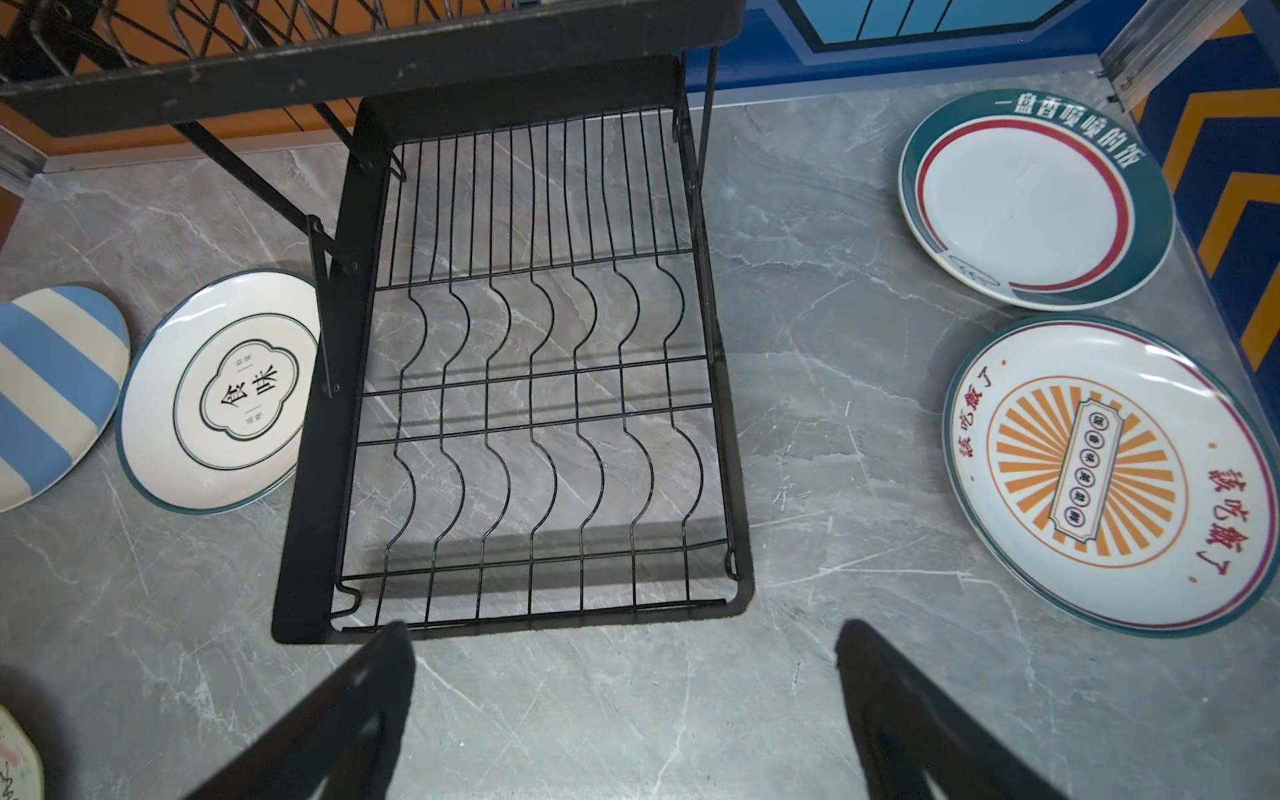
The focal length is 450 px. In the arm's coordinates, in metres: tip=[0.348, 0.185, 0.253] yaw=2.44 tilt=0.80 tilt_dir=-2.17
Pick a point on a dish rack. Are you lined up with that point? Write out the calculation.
Dish rack: pixel (517, 485)
Going straight down, the gripper lands at: (663, 584)
Offset right in the picture ≈ -0.112 m
Offset up in the picture ≈ 0.066 m
Picture right, in the arm's axes = (cos(yaw), sin(yaw)) = (cos(2.44), sin(2.44)) = (-0.764, 0.645)
Picture up, in the arm's axes = (-sin(yaw), cos(yaw)) = (-0.645, -0.764)
Move = offset right × picture right + offset up × picture up = -0.112 × (-0.764, 0.645) + 0.066 × (-0.645, -0.764) = (0.043, -0.123) m
Target = tip + move = (0.348, 0.185) + (0.043, -0.123) = (0.391, 0.062) m
Distance to move = √(0.043² + (-0.123)²) = 0.130 m
Lined up (within 0.02 m)? 0.130 ≥ 0.02, so no
